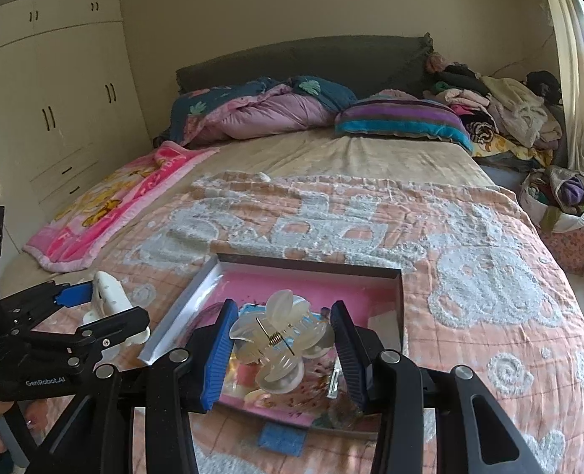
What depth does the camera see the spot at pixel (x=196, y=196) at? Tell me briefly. 72.7 cm or so.
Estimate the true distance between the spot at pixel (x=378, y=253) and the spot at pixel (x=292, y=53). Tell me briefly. ~186.8 cm
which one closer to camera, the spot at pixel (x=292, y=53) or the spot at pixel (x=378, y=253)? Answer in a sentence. The spot at pixel (x=378, y=253) is nearer.
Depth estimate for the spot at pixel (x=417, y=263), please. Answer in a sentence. It's 39.0 cm away.
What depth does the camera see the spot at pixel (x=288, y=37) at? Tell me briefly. Approximately 164.8 cm.
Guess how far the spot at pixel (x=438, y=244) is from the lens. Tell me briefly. Around 42.2 cm.
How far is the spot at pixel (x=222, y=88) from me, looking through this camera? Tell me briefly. Approximately 126.8 cm.
